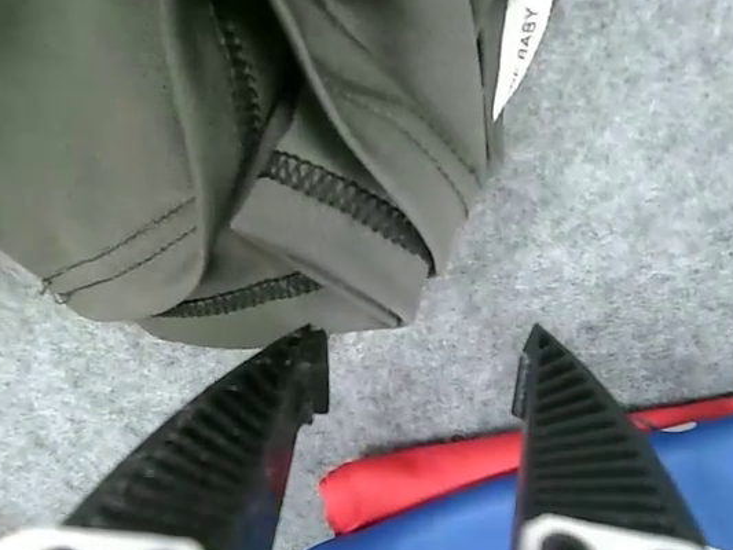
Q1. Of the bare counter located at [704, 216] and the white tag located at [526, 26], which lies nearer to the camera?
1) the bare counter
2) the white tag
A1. 2

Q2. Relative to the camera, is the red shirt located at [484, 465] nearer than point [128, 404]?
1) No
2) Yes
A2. 2

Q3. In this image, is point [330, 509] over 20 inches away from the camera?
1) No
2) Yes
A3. 1

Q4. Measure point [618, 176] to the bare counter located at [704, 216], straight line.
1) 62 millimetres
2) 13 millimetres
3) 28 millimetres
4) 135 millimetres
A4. 3

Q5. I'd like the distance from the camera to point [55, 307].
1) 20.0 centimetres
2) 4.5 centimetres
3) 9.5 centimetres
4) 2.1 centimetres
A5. 1

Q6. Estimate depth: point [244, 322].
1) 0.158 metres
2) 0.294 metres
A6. 1

